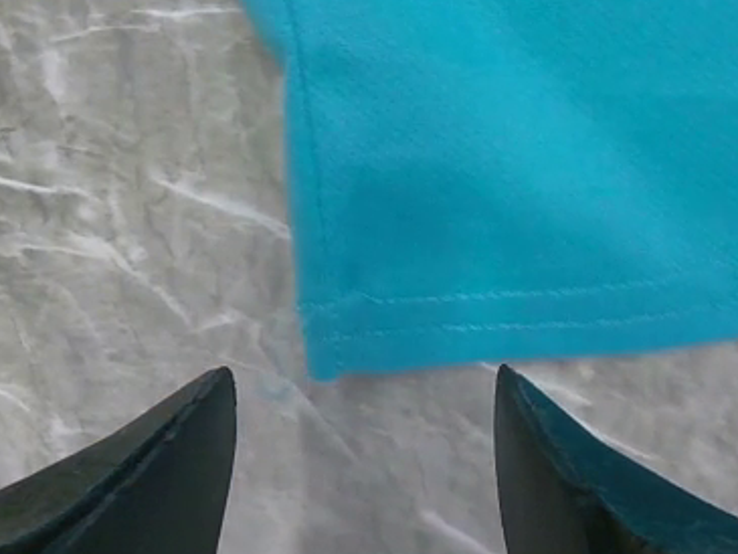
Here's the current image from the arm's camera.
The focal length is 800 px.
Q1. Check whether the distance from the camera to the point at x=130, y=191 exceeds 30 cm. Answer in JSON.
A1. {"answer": false}

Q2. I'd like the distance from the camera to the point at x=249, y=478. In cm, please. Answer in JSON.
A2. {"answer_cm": 20.0}

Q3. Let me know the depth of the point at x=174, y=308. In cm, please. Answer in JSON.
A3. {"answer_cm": 18.5}

